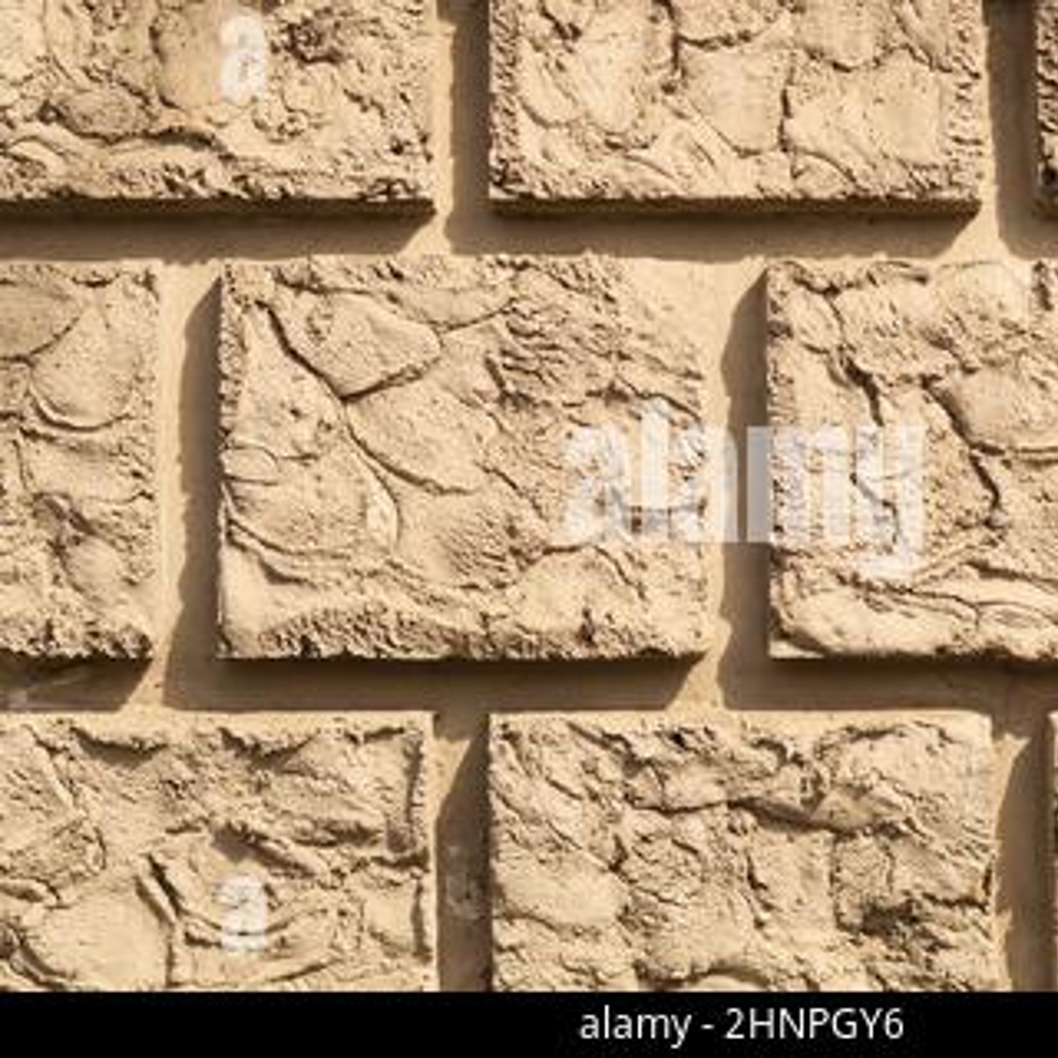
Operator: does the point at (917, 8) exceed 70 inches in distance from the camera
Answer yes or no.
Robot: Yes.
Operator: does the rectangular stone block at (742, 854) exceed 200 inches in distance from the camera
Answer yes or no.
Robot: No.
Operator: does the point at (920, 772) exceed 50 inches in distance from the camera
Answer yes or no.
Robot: Yes.
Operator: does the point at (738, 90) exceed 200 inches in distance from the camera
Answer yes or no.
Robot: No.
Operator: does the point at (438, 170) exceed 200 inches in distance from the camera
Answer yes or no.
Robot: No.
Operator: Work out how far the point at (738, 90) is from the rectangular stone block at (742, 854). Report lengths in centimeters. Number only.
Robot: 60.6
